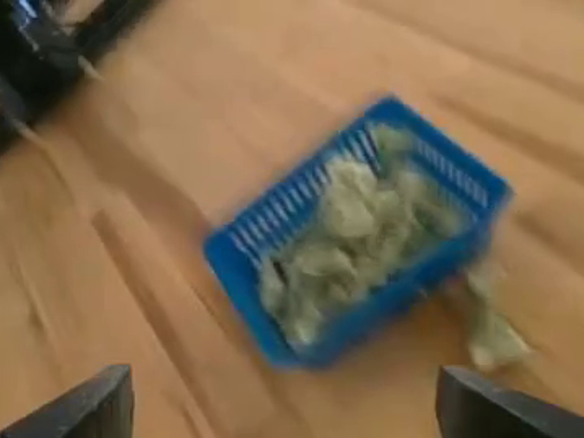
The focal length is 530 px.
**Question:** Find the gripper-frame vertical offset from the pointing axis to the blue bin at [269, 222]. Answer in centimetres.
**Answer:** You'd move 2.2 centimetres down.

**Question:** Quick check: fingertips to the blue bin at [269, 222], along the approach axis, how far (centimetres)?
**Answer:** Looks like 25.2 centimetres.

